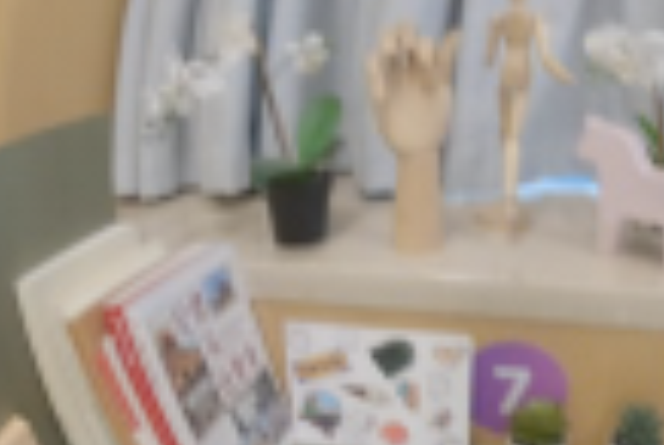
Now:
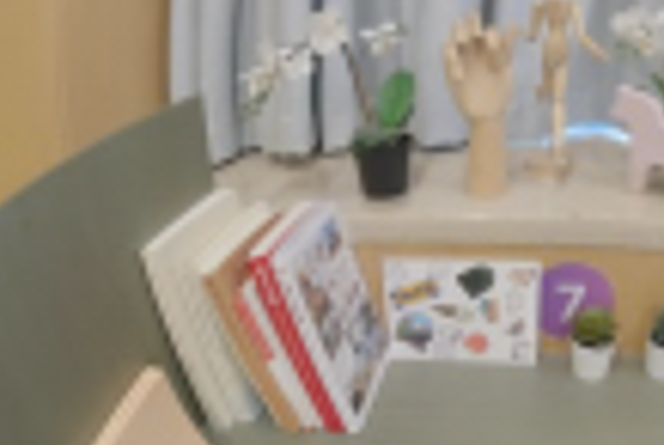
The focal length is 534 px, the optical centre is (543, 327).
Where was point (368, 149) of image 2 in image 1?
[278, 185]
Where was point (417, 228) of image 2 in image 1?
[324, 286]
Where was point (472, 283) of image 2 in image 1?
[388, 359]
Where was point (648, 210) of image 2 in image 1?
[619, 276]
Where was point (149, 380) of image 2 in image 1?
[14, 431]
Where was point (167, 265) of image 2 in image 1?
[39, 303]
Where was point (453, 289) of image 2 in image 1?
[366, 365]
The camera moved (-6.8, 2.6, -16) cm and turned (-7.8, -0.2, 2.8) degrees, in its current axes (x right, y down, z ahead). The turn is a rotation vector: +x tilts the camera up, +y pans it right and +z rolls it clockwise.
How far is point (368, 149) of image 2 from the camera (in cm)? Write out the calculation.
In image 1: (278, 185)
Lens distortion: too large to triangulate
Estimated depth: about 66.4 cm
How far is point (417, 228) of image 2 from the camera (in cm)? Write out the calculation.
In image 1: (324, 286)
Lens distortion: too large to triangulate
Estimated depth: about 67.5 cm
